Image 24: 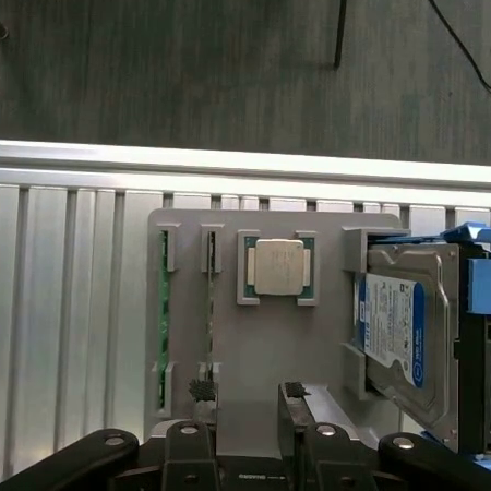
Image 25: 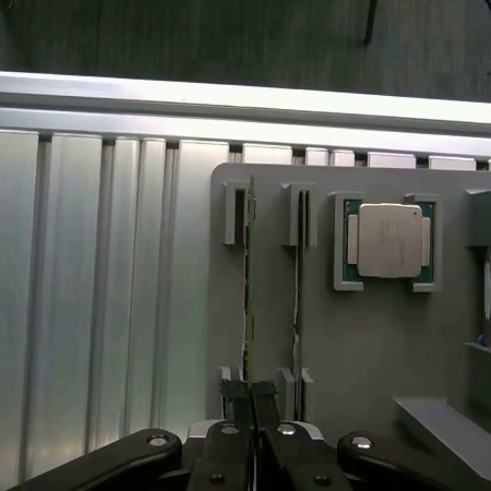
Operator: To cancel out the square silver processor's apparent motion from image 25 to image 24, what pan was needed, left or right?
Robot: left
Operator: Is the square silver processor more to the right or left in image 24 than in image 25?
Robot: left
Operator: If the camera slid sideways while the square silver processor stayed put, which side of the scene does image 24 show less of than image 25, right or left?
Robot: left
